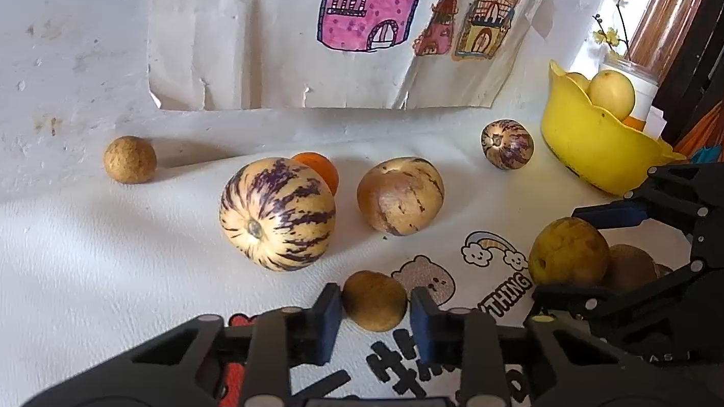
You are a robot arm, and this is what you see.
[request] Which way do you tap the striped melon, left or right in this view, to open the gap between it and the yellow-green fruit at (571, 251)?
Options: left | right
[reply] left
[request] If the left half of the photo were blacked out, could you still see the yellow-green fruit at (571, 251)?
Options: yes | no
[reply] yes
